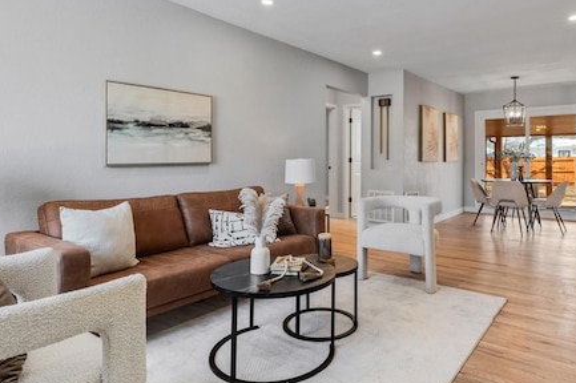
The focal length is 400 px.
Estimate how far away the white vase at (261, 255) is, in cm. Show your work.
Endpoints: (260, 236), (260, 275)
True span: about 22.6 cm
Span in the image = 275 - 236 = 39 px
Depth = focal length * true span / span in the image = 400 * 22.6 / 39 = 231.8 cm
